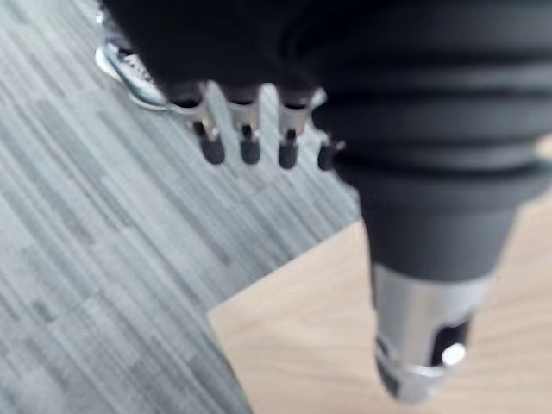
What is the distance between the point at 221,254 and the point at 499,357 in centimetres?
61.2

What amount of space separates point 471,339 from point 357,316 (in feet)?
0.291

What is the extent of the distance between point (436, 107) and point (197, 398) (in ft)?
2.134

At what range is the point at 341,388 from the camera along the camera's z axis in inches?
11.41

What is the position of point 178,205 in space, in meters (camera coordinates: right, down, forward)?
(-0.279, -0.017, 0.696)

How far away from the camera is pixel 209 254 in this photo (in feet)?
2.222

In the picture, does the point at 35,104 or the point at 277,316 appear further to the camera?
the point at 35,104

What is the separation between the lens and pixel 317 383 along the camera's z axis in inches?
12.57

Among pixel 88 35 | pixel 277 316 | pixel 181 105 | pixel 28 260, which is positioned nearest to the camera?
pixel 181 105

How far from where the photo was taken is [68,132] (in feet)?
2.106

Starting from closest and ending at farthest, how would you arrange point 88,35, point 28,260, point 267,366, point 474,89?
point 474,89 → point 267,366 → point 28,260 → point 88,35

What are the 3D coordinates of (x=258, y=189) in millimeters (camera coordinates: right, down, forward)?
(-82, -76, 865)

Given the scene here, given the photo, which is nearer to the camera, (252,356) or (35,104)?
(252,356)

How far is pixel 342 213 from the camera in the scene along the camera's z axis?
1.027 meters

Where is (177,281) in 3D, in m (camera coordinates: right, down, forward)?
(-0.245, 0.161, 0.606)

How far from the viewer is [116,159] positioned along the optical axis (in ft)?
2.194

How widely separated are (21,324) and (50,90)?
1.870 feet

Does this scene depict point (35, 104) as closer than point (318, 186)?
Yes

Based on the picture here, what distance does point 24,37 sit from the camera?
0.693 meters

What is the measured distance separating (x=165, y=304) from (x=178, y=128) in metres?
0.521

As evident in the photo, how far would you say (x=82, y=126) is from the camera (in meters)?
0.664

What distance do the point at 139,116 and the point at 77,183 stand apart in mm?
272

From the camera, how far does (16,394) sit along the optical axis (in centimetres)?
40.3
